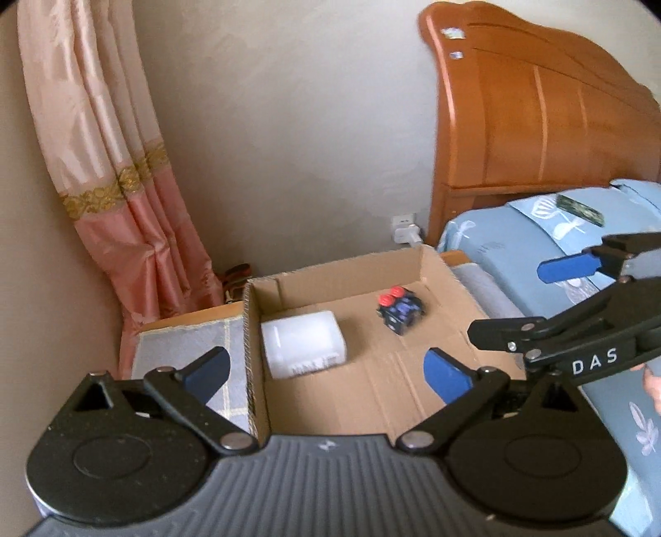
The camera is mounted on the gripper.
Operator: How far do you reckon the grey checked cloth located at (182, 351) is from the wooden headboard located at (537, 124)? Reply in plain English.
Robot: It comes to 1048 millimeters.
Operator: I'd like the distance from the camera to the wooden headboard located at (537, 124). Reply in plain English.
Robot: Roughly 682 millimeters.
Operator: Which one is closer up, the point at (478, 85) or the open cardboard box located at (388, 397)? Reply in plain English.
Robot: The closer one is the open cardboard box located at (388, 397).
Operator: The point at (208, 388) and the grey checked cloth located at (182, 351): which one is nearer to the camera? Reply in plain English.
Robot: The point at (208, 388) is closer to the camera.
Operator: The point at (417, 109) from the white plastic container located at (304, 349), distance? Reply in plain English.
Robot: They're about 790 millimeters apart.
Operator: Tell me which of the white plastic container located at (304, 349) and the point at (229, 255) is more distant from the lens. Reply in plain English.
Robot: It's the point at (229, 255).
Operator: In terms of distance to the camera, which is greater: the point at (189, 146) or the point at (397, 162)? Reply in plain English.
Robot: The point at (397, 162) is deeper.
